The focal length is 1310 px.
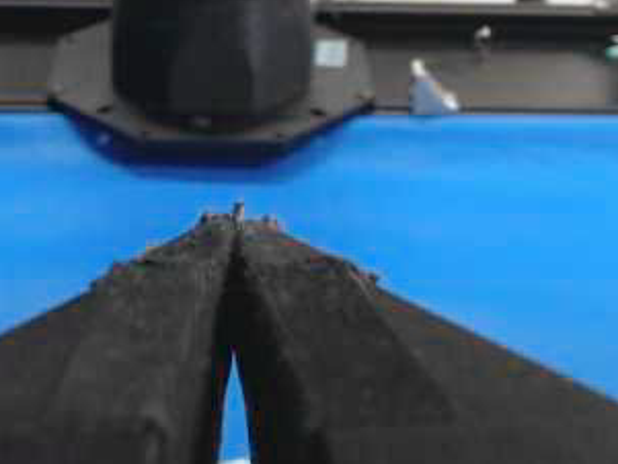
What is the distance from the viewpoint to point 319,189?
2.492ft

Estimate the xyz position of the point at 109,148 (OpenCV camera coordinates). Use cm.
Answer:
(-12.0, -5.0, 78.2)

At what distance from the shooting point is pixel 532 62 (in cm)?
91.8

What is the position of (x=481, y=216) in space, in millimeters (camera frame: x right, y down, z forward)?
(97, -9, 749)

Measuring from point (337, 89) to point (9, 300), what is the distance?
26.6cm

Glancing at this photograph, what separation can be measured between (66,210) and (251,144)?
114 mm

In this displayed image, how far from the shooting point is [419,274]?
2.261 ft

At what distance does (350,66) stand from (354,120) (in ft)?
0.118

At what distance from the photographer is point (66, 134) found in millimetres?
792

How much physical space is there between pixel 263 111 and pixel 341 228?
8.9 centimetres

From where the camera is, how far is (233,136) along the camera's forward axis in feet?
2.477

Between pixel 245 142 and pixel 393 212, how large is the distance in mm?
93

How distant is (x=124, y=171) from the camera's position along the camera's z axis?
0.761 metres

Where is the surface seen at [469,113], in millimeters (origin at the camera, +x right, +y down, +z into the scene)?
(102, -75, 846)

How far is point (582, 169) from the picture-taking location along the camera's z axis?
2.627ft

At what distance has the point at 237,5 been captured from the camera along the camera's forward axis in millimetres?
713

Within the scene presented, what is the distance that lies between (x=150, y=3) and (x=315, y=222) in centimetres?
15.2

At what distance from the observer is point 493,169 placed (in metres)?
0.793
